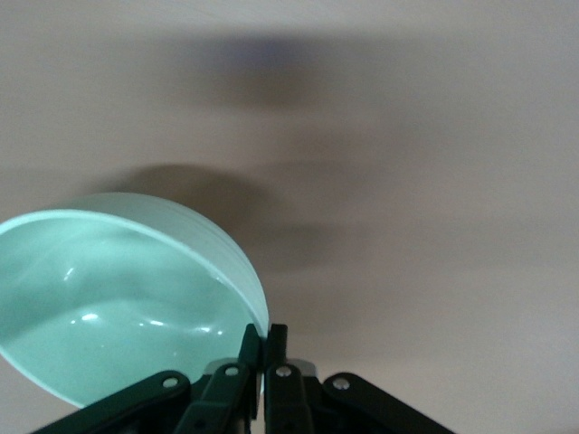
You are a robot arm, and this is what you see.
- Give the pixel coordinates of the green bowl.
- x=118, y=307
